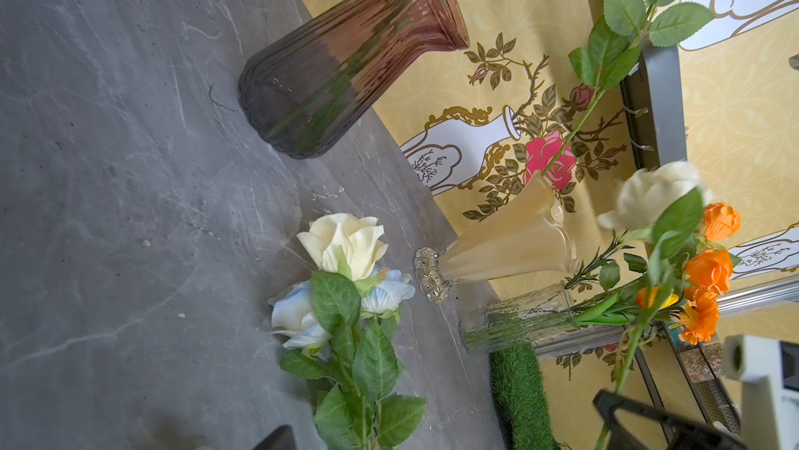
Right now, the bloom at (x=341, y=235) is 21.6 centimetres from the gripper tips.
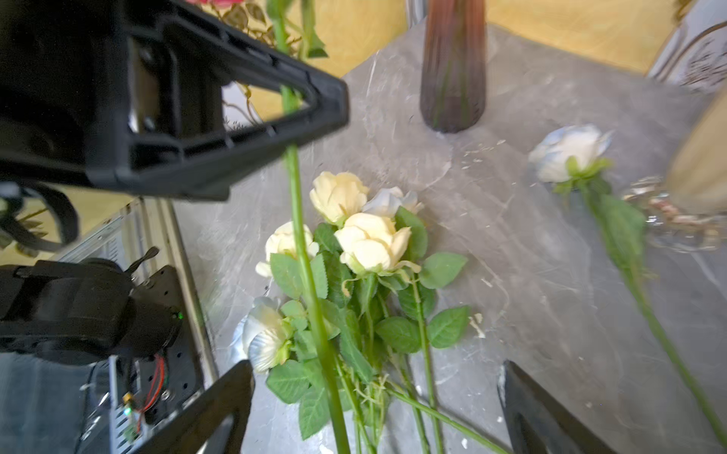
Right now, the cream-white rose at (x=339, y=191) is 22.3 centimetres from the gripper tips.
